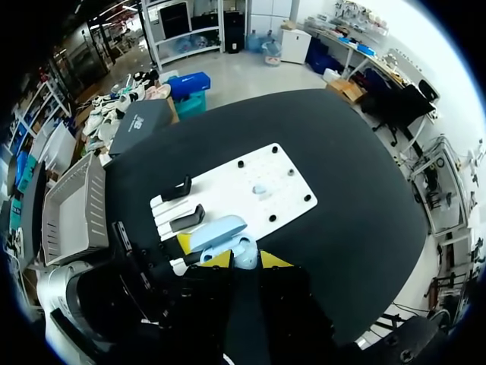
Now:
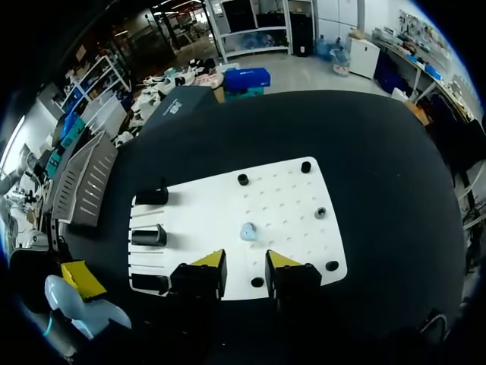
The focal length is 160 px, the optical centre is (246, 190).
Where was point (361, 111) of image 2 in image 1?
[300, 105]
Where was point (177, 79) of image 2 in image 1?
[131, 95]
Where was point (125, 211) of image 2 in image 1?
[143, 216]
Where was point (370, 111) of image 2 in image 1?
[306, 104]
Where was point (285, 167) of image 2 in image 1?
[263, 152]
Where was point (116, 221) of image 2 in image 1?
[135, 229]
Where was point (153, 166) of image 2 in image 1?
[156, 172]
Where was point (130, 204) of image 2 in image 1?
[149, 207]
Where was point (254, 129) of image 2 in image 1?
[232, 131]
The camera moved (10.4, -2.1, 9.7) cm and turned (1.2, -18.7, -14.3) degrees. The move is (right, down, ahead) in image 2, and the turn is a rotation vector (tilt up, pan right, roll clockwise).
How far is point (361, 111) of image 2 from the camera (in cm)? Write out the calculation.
In image 1: (300, 105)
Lens distortion: too large to triangulate
Estimated depth ≈ 23.2 cm
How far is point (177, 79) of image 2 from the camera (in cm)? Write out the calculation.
In image 1: (131, 95)
Lens distortion: too large to triangulate
Estimated depth ≈ 62.5 cm
